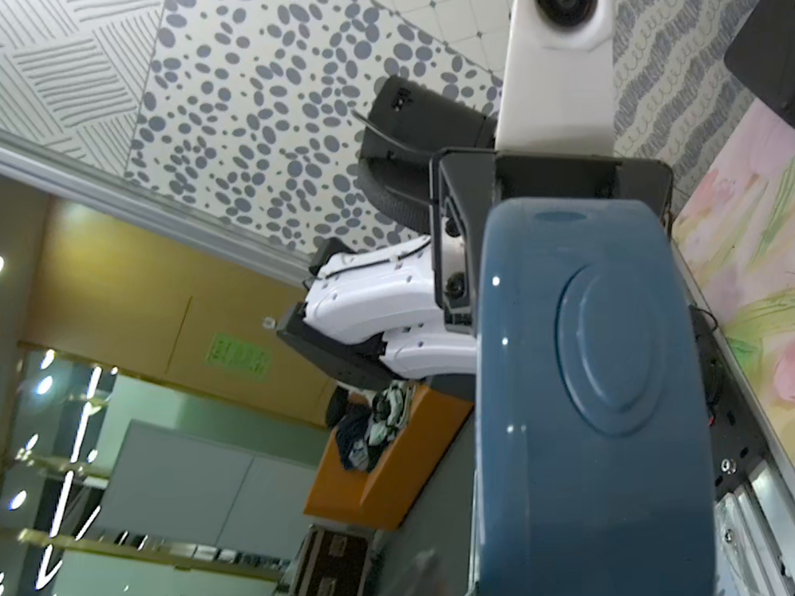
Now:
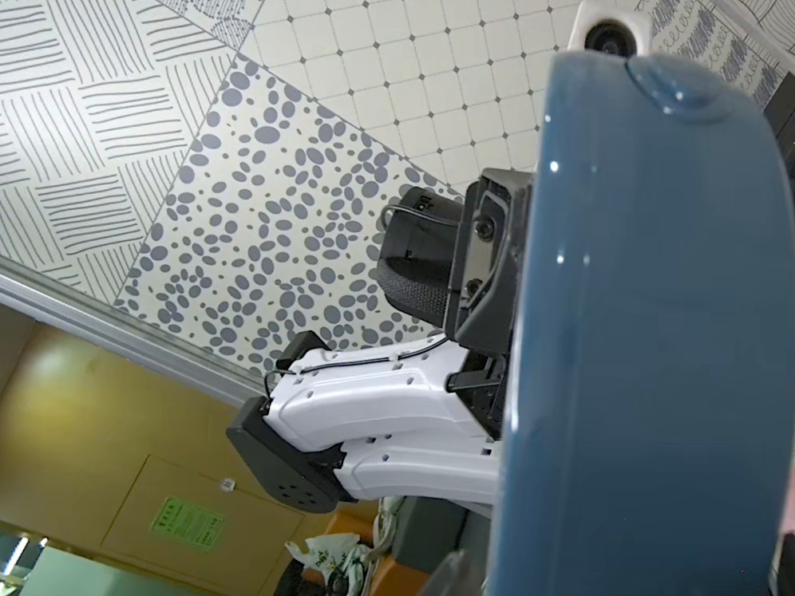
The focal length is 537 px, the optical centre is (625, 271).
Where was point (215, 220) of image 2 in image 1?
[206, 87]
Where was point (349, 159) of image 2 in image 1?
[336, 16]
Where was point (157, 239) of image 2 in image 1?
[152, 109]
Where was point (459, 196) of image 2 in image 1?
[458, 55]
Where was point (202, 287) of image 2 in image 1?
[207, 158]
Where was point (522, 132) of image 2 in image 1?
out of view
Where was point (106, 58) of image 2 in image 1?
out of view
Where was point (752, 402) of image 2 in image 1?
moved
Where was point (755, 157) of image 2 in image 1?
moved
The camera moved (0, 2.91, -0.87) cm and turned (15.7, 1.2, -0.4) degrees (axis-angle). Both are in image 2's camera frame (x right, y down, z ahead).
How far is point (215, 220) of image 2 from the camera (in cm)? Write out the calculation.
Match in image 1: (206, 87)
Lens distortion: small, but non-square pixels can throw off triangulation
Depth: about 61.9 cm
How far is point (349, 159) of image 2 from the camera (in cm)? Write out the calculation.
Match in image 1: (336, 16)
Lens distortion: small, but non-square pixels can throw off triangulation
Depth: about 63.1 cm
